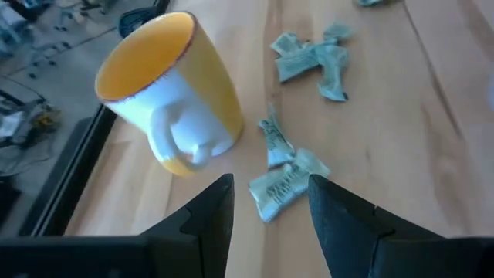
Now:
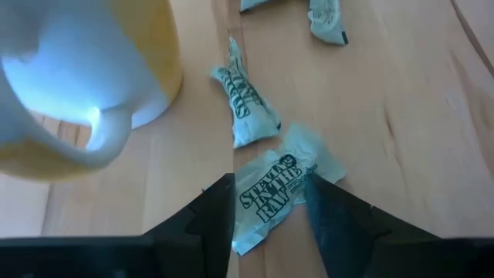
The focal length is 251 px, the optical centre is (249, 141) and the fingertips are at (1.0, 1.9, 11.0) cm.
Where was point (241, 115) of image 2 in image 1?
[271, 148]
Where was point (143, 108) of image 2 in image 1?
[218, 145]
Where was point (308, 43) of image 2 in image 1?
[322, 100]
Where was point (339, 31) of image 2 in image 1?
[340, 92]
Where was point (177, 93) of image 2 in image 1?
[239, 136]
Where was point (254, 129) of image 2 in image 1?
[278, 156]
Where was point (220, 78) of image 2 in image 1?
[262, 126]
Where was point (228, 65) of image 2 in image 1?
[268, 118]
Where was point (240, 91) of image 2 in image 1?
[271, 134]
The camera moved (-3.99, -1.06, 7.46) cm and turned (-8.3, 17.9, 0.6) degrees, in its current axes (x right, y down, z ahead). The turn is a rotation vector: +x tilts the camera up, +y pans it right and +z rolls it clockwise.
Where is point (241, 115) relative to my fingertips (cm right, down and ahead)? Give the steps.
Same point in image 1: (271, 148)
Lens distortion: small
With the camera's turn undone = (271, 148) rotated by (8.3, -17.9, -0.6) degrees = (191, 111)
Shift in x = 191 - 241 = -50 px
Pixels from centre = 191 - 249 = -58 px
Depth = (focal length * move right - pixels from centre * move ahead) / shift = (251 * (-3.99) - (-58) * 7.46) / (-50) = (-1001.49 - (-432.68)) / (-50) = -568.81 / (-50) = 11.4 cm
Right of the camera = (x - centre x) * depth / focal length = (241 - 249) * 11.4 / 251 = -0.4 cm
Down from the camera = (y - centre y) * depth / focal length = (115 - 141) * 11.4 / 251 = -1.2 cm
Offset = (right, down, depth) - fingertips = (-0.4, -1.2, 11.4) - (1.0, 1.9, 11.0) = (-1.4, -3.1, 0.4) cm
Between the fingers? no
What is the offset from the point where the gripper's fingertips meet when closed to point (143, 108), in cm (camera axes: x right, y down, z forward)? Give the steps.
Same point in image 1: (218, 145)
Lens distortion: small, but the point shifts too little to triangulate reliably
Depth ~ 11.9 cm
Right of the camera = (x - centre x) * depth / focal length = (143 - 249) * 11.9 / 251 = -5.0 cm
Down from the camera = (y - centre y) * depth / focal length = (108 - 141) * 11.9 / 251 = -1.6 cm
Offset = (right, down, depth) - fingertips = (-5.0, -1.6, 11.9) - (1.0, 1.9, 11.0) = (-6.0, -3.5, 0.9) cm
Between the fingers? no
